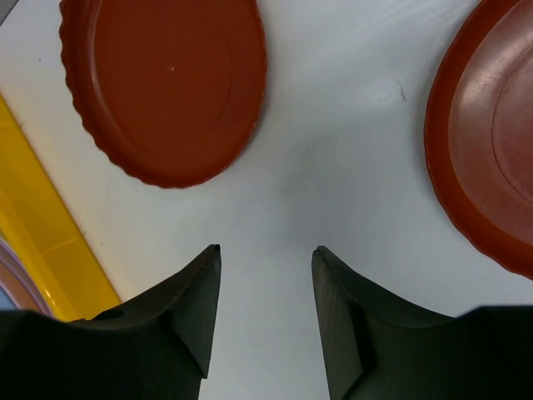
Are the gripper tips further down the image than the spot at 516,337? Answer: No.
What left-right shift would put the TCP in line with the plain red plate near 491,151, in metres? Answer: The left/right gap between the gripper fingers and the plain red plate near 491,151 measures 0.120 m to the right.
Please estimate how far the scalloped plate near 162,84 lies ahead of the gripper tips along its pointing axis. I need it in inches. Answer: Along where the gripper points, the separation between its tips and the scalloped plate near 162,84 is 5.6 in.
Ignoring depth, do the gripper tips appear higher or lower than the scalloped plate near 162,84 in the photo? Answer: The gripper tips are lower in the photo.
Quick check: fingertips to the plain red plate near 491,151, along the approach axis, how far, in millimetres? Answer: The forward offset of the plain red plate near 491,151 from the gripper's fingertips along the gripper's axis is 52 mm.
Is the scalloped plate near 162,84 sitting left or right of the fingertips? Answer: With respect to the fingers, the scalloped plate near 162,84 is located on the left.
